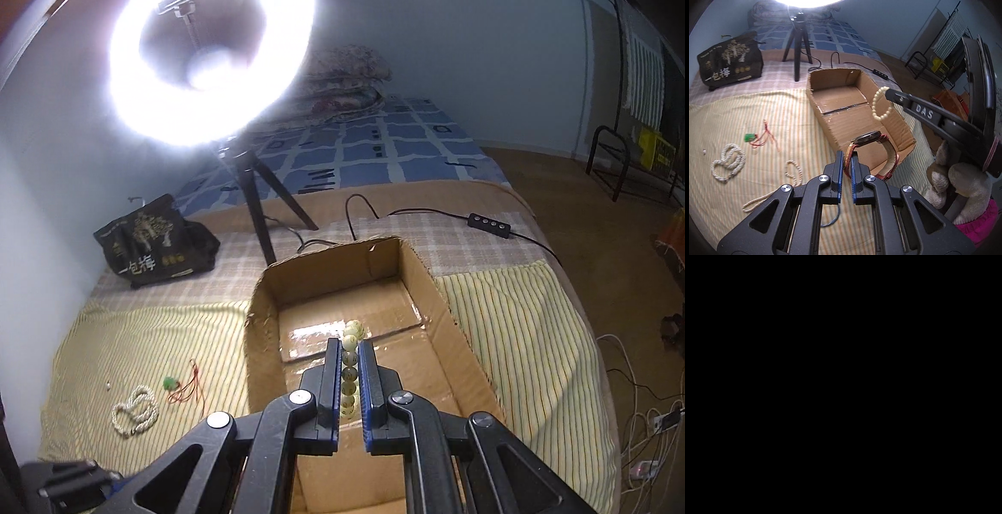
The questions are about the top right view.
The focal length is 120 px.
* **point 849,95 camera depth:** 13.3 inches
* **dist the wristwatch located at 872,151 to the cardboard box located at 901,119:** 4.2 inches
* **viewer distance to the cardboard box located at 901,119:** 10.8 inches
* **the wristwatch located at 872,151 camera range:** 10.4 inches
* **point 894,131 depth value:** 11.6 inches
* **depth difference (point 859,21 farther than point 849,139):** 35.4 inches
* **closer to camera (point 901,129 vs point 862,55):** Point 901,129
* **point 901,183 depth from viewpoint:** 9.7 inches
